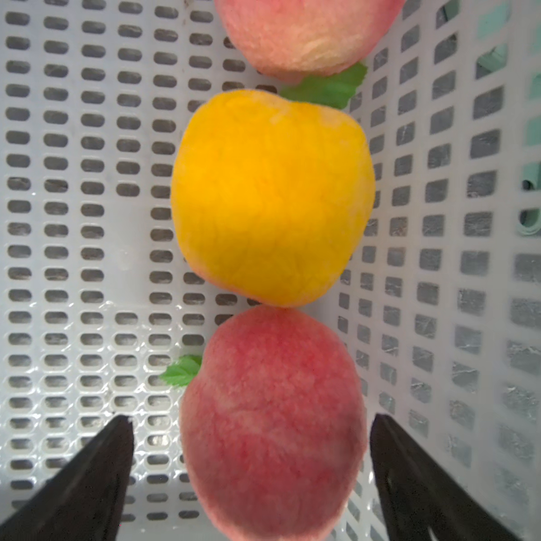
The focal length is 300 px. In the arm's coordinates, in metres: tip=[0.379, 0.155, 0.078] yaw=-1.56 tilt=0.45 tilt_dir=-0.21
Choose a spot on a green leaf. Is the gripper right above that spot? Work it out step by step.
Green leaf: at (180, 374)
Spot straight below the gripper: (251, 436)
Error right in the image ≈ -0.028 m
Error up in the image ≈ 0.000 m
Image right, in the arm's axes = (cos(yaw), sin(yaw)) = (cos(-1.56), sin(-1.56)) = (0.011, -1.000)
Image up, in the arm's axes = (-sin(yaw), cos(yaw)) = (1.000, 0.011)
Move = error right × image right + error up × image up = -0.028 × (0.011, -1.000) + 0.000 × (1.000, 0.011) = (0.000, 0.028) m
Target = tip + move = (0.379, 0.155) + (0.000, 0.028) = (0.379, 0.183) m
Distance to move = √(0.000² + 0.028²) = 0.028 m
Lined up (within 0.02 m)? 0.028 ≥ 0.02, so no
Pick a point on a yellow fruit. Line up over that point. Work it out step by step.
Yellow fruit: at (272, 173)
Spot straight below the gripper: (251, 436)
Error right in the image ≈ 0.004 m
Error up in the image ≈ 0.074 m
Image right, in the arm's axes = (cos(yaw), sin(yaw)) = (cos(-1.56), sin(-1.56)) = (0.011, -1.000)
Image up, in the arm's axes = (-sin(yaw), cos(yaw)) = (1.000, 0.011)
Move = error right × image right + error up × image up = 0.004 × (0.011, -1.000) + 0.074 × (1.000, 0.011) = (0.074, -0.003) m
Target = tip + move = (0.379, 0.155) + (0.074, -0.003) = (0.453, 0.152) m
Distance to move = √(0.074² + (-0.003)²) = 0.074 m
Lined up before moving (within 0.02 m)? 0.074 ≥ 0.02, so no
